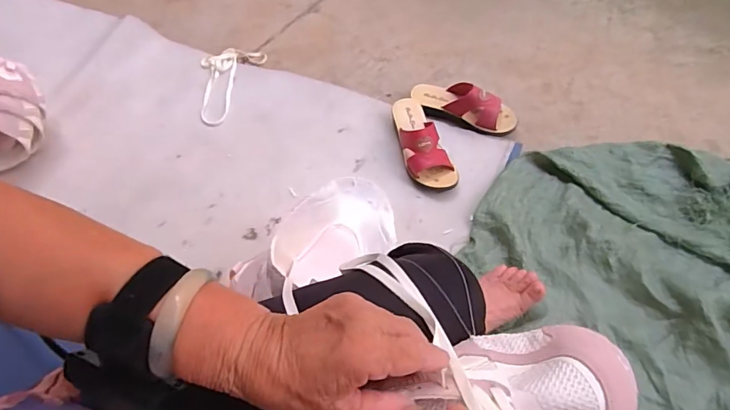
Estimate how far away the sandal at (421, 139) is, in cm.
91.5
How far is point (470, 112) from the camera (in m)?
0.940
